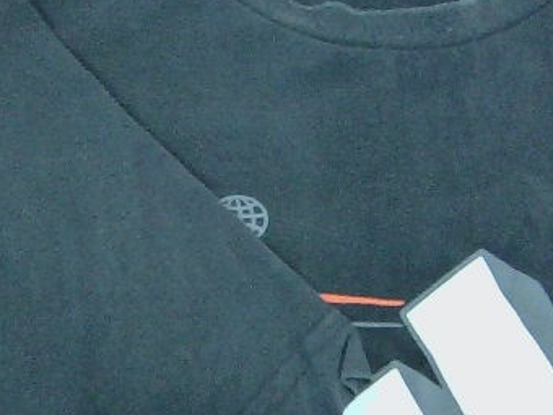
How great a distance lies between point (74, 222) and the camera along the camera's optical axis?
0.768 ft

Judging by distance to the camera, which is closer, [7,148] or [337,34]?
[7,148]

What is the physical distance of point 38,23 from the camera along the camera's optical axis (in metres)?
0.251

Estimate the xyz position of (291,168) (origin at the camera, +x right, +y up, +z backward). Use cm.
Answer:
(0.5, 1.3, -26.2)

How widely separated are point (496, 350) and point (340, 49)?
0.388 ft

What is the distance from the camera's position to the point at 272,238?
25.1 cm

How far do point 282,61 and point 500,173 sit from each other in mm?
88

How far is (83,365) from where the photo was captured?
22.0cm

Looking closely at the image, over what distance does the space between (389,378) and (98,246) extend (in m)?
0.101

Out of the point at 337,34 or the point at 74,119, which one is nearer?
the point at 74,119

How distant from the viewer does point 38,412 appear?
212mm

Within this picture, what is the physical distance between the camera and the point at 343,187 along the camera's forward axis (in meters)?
0.264

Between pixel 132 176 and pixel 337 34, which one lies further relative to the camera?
pixel 337 34

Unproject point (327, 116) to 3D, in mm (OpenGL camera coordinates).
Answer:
(18, 32, -272)

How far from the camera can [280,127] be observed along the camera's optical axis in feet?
0.875

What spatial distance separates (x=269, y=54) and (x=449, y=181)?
0.078m

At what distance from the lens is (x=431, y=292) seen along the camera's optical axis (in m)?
0.258

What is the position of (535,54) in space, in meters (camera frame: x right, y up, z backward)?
(0.098, 0.058, -0.298)

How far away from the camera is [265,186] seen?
0.845ft

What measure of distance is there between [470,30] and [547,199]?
70 mm

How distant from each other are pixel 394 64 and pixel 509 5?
0.055 metres
